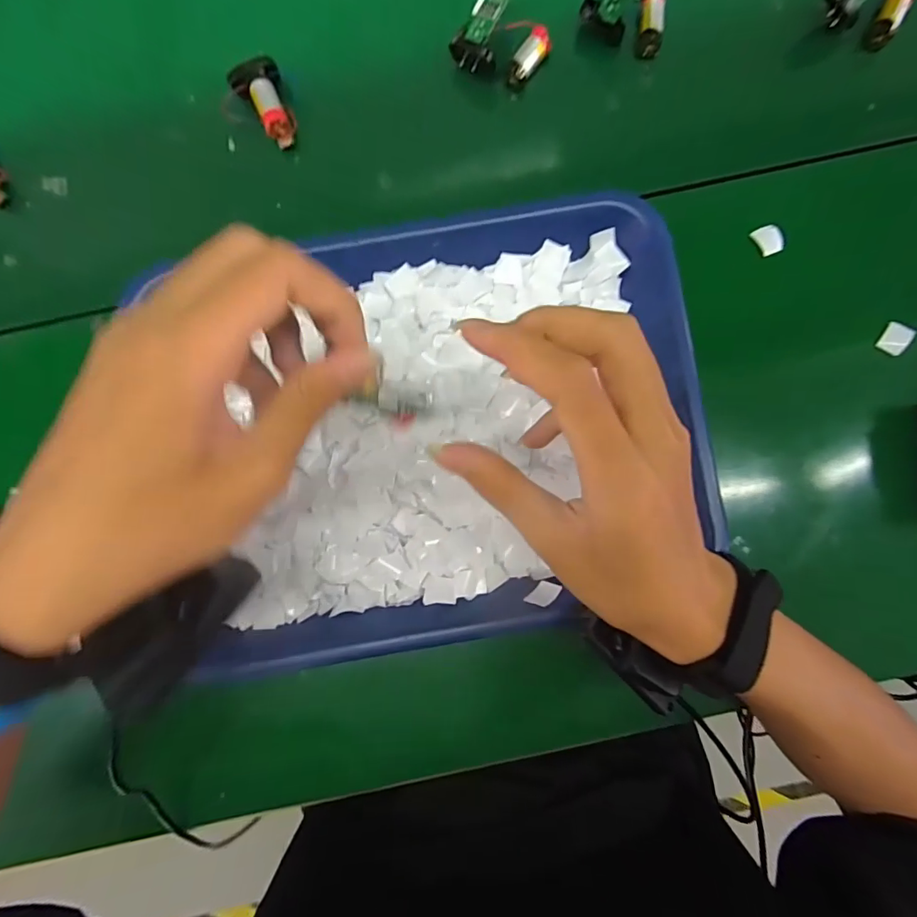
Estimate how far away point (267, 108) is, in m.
0.312
